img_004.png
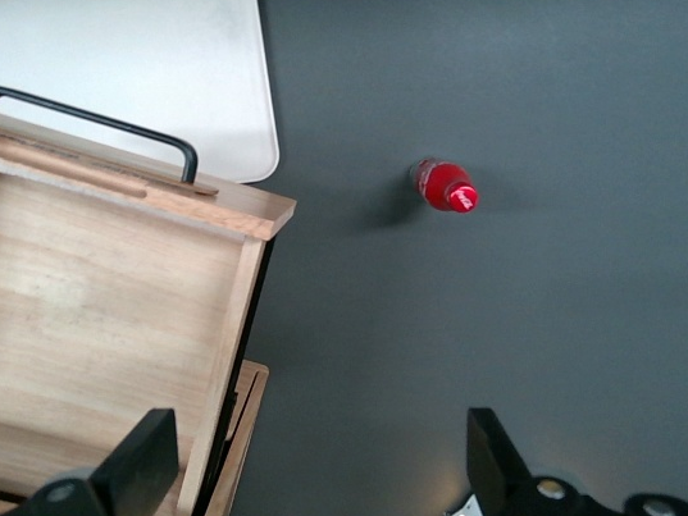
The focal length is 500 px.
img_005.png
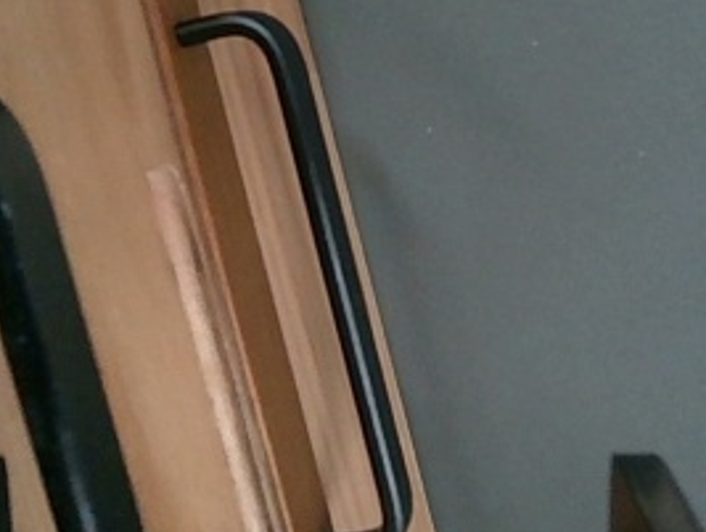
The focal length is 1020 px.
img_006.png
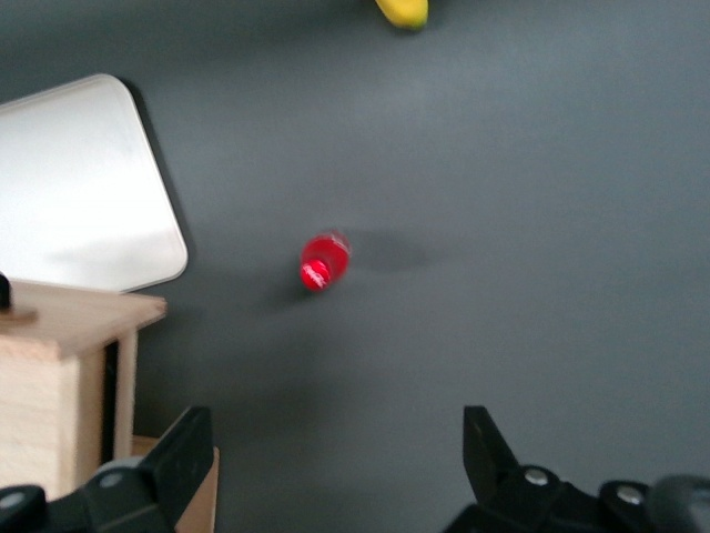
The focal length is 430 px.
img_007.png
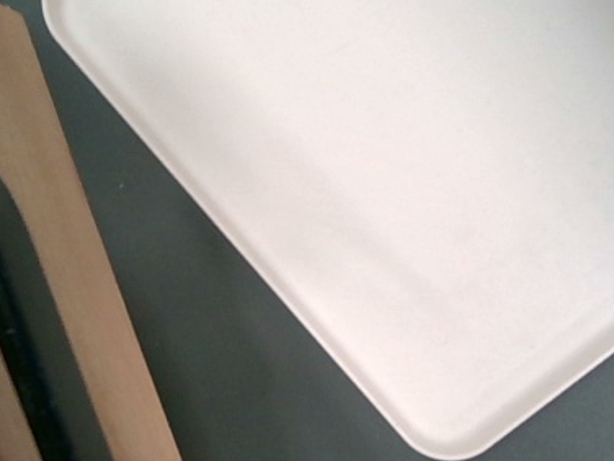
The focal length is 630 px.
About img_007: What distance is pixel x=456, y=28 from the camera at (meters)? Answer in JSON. {"answer_m": 0.354}
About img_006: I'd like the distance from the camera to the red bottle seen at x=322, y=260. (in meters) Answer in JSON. {"answer_m": 0.409}
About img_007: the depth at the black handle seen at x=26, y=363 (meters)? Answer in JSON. {"answer_m": 0.112}
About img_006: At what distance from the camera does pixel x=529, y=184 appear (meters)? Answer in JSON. {"answer_m": 0.562}
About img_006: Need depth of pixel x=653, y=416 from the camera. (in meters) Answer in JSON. {"answer_m": 0.623}
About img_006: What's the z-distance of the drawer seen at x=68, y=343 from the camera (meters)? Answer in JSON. {"answer_m": 0.305}
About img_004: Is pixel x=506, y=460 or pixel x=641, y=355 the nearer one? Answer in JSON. {"answer": "pixel x=506, y=460"}
